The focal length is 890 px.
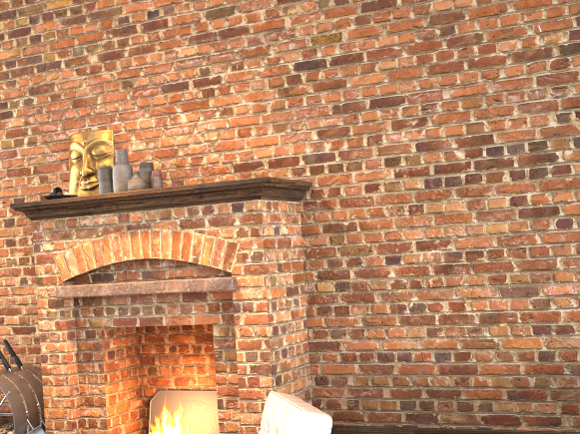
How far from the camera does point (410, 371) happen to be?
5508mm

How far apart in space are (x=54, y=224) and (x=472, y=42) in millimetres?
3011

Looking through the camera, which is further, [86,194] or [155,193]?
[86,194]

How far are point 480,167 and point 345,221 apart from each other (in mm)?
937

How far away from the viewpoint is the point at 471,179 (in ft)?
17.6

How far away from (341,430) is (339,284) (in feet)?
3.12

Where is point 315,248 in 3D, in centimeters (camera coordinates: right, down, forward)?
(17, 21, 581)

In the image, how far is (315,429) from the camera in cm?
309

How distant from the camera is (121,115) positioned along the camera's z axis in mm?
6521

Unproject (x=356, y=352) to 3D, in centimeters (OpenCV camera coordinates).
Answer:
(43, 88, 567)

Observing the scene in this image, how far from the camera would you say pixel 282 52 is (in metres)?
5.94

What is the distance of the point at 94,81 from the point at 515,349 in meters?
3.60

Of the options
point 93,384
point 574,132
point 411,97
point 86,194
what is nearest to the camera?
point 574,132

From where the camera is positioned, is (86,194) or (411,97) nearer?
(411,97)

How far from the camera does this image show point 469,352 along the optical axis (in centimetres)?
534

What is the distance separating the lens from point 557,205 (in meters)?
5.13

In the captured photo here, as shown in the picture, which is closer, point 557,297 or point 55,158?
point 557,297

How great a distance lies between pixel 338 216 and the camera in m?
5.75

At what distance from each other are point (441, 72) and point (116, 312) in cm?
265

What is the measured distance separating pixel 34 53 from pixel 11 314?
203 centimetres

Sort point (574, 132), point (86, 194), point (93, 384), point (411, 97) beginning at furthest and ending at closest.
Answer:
point (86, 194) > point (93, 384) > point (411, 97) > point (574, 132)

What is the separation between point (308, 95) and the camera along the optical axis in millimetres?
5851

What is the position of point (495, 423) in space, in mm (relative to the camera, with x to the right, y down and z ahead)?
(1243, 1248, 5264)
